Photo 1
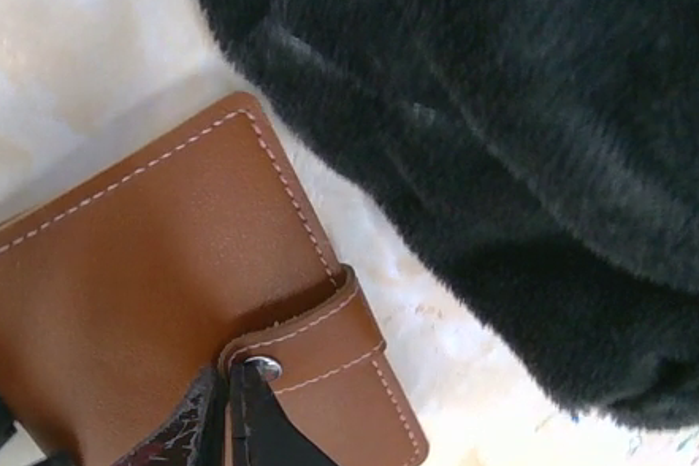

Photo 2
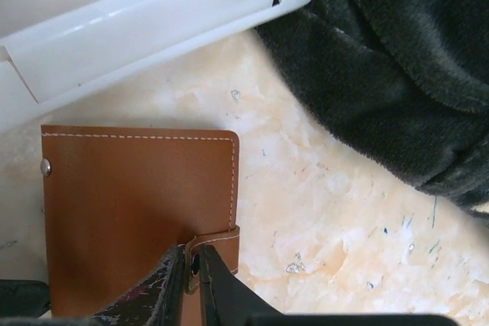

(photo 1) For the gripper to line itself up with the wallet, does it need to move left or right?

left

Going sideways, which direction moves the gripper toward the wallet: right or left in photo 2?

left

